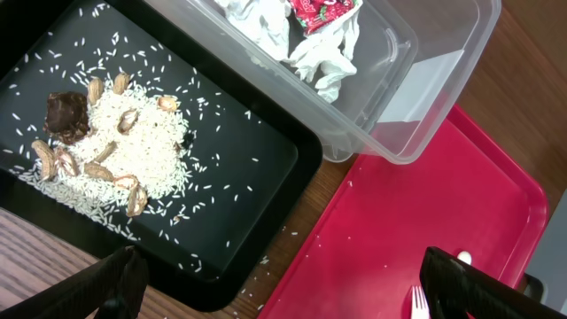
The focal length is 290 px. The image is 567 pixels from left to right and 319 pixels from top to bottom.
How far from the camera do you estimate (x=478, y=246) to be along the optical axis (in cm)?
37.9

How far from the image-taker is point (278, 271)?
30.4cm

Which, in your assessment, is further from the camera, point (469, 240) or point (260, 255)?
point (469, 240)

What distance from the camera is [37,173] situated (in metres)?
0.24

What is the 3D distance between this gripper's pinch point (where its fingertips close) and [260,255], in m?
0.18

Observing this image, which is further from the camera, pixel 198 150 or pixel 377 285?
pixel 377 285

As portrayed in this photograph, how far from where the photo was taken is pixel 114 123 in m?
0.25

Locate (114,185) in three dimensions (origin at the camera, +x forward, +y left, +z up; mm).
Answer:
(255, 151, -23)

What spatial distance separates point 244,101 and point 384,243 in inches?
9.00

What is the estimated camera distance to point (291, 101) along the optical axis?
0.774ft

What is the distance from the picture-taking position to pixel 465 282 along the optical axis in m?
0.07

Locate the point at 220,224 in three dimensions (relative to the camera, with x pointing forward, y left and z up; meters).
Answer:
(0.284, 0.063, -0.064)

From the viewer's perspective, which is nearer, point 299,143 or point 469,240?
point 299,143

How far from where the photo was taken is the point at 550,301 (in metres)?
0.37

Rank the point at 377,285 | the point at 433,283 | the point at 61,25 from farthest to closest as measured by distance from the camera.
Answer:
1. the point at 377,285
2. the point at 61,25
3. the point at 433,283

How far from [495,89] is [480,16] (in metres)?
0.18

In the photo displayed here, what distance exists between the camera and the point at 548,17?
0.41 m

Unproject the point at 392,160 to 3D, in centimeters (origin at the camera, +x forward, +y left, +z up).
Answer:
(22.3, -8.5, 0.0)

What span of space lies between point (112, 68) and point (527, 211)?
543 mm

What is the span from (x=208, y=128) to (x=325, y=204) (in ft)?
0.49

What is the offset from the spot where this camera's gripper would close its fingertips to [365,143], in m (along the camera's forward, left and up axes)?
(0.122, -0.062, 0.047)

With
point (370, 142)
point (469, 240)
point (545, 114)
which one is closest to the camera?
point (370, 142)

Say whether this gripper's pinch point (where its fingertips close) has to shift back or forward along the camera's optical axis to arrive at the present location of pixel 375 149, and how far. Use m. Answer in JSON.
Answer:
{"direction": "forward", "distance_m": 0.124}

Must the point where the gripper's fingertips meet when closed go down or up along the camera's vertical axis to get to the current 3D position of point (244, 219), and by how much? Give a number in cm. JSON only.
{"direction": "down", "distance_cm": 2.6}

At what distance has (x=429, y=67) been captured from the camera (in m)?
0.28

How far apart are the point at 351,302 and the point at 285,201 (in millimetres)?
151

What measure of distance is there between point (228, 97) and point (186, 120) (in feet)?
0.15
